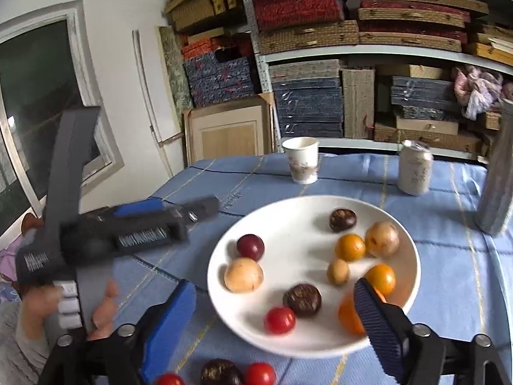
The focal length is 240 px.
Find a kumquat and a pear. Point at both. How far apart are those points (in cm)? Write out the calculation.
Kumquat: pixel (350, 247), depth ≈ 27.4 cm
Pear: pixel (243, 274), depth ≈ 27.0 cm
Gap across the image ≈ 12.9 cm
Depth gap = 27.4 − 27.0 = 0.4 cm
Straight-line distance = √(gap across the image² + depth gap²) = √(12.9² + 0.4²) = 12.9 cm
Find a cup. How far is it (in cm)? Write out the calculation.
Position in the image: (302, 160)
Edge pixels: (287, 160), (318, 160)
Apparent size = 318 − 287 = 31 px
Actual size ≈ 6.3 cm
Depth = focal length × actual size / apparent size = 240 × 6.3 / 31 = 48.8 cm
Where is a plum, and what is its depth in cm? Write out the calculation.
Position in the image: (250, 246)
Edge pixels: (236, 242), (264, 250)
Apparent size = √((264 − 236)² + (250 − 242)²) = 29 px
Actual size ≈ 3.7 cm
Depth = focal length × actual size / apparent size = 240 × 3.7 / 29 = 30.6 cm
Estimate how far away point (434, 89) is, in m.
0.873
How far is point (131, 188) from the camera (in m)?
1.260
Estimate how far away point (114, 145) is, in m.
1.128
